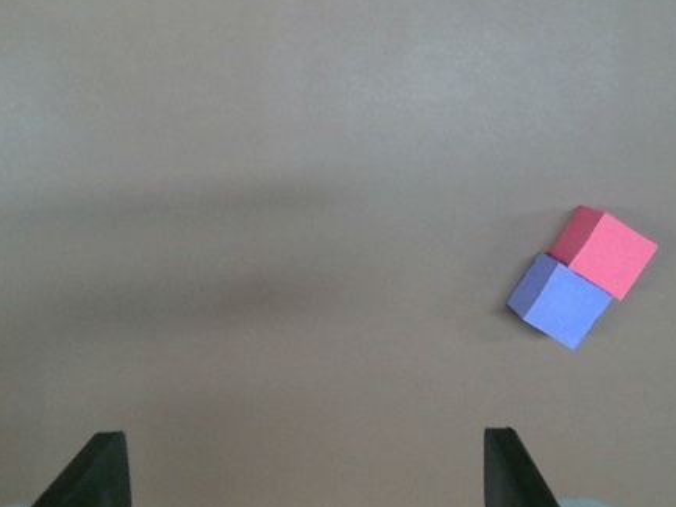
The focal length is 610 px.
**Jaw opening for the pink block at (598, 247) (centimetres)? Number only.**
7.5

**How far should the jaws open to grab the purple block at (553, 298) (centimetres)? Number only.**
7.4

